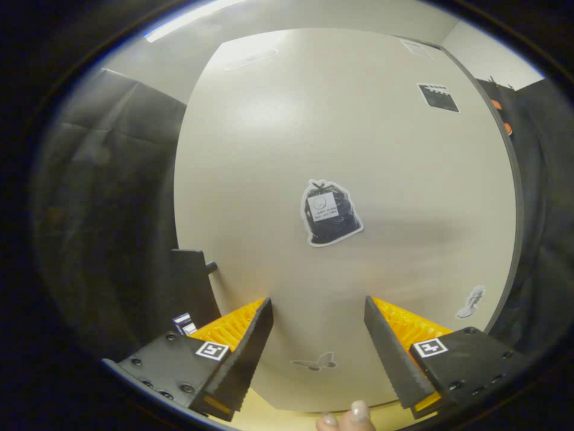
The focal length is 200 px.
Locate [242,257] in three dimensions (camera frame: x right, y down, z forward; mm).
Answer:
(-39, 40, 160)

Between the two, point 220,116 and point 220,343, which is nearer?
point 220,343

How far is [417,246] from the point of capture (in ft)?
0.425

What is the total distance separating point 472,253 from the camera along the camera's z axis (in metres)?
0.115

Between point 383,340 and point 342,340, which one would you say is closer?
point 383,340

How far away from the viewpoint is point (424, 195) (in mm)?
130

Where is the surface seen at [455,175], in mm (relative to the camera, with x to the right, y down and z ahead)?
(146, -44, 123)

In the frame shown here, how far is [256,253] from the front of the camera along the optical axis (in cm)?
15.8

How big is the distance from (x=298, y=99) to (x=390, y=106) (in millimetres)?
89

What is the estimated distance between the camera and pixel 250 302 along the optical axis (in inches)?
6.20

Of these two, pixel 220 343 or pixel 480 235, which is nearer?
pixel 220 343

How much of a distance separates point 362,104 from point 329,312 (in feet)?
0.712

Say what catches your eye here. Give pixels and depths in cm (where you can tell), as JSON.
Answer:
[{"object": "large pale cabinet door", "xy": [293, 137], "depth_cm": 15.6}, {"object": "pale feather sticker", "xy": [471, 303]}, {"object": "faint butterfly sticker", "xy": [315, 366], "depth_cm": 14.1}, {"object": "smaller dark rectangular sticker", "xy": [438, 97]}, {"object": "black tied bag", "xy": [330, 214]}, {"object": "small knob", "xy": [212, 267]}]

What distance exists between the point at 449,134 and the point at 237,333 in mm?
255

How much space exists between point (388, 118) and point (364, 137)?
0.119 ft

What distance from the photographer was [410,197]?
13.3cm

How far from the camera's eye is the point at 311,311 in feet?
0.479

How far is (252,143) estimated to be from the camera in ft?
0.539
